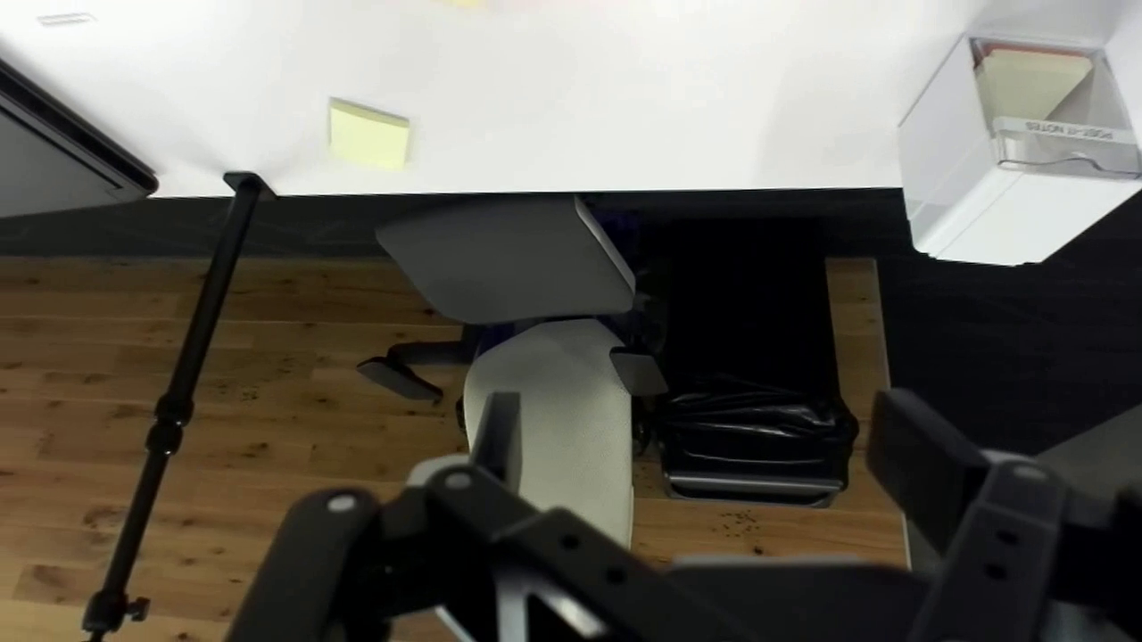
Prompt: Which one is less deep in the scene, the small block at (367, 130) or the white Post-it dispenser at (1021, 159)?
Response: the white Post-it dispenser

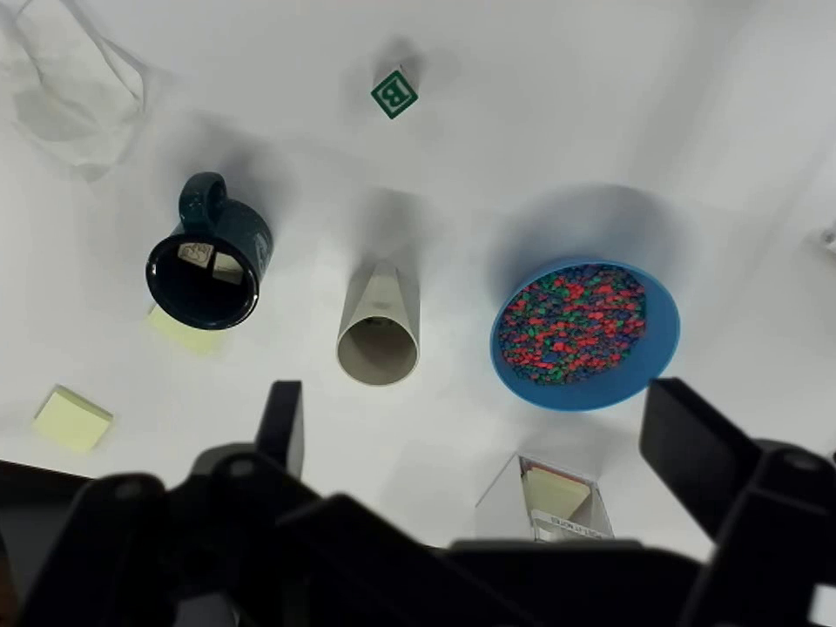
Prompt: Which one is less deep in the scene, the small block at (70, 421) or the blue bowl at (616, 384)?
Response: the blue bowl

